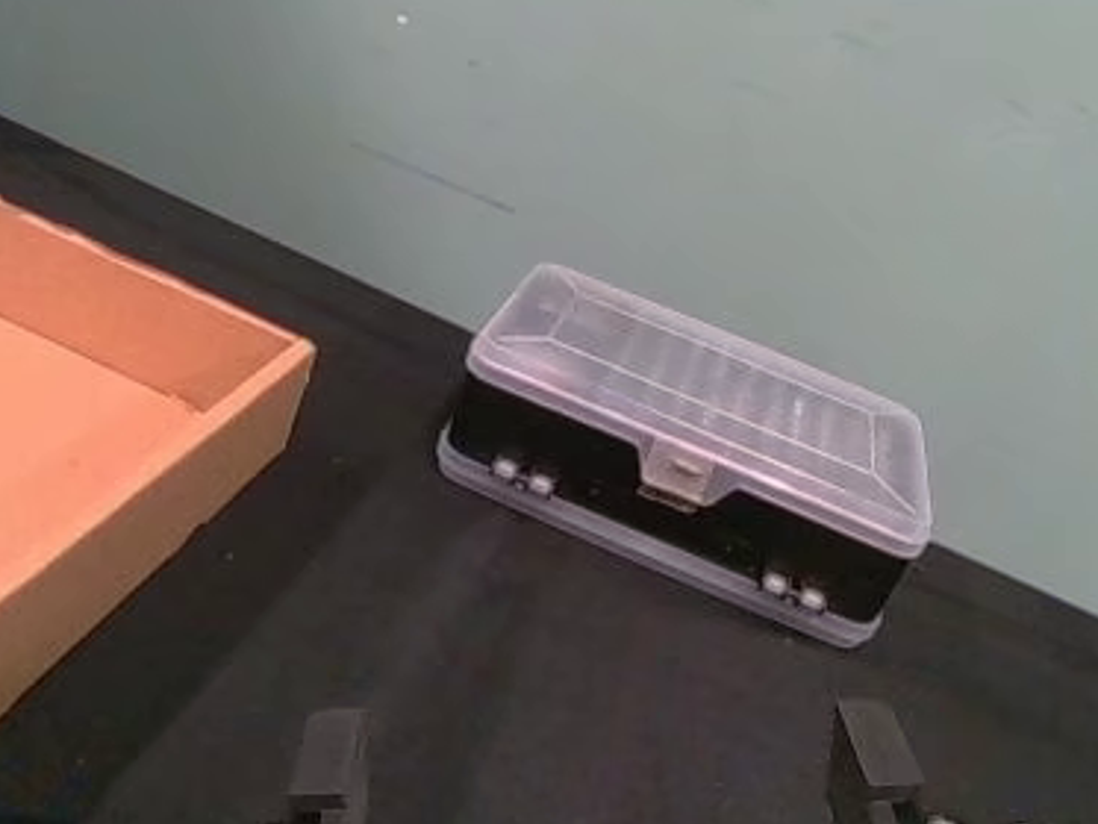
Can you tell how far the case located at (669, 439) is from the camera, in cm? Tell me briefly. The depth of the case located at (669, 439) is 36.3 cm.
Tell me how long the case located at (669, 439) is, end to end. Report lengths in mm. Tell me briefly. From one end to the other, the case located at (669, 439) is roughly 153 mm.
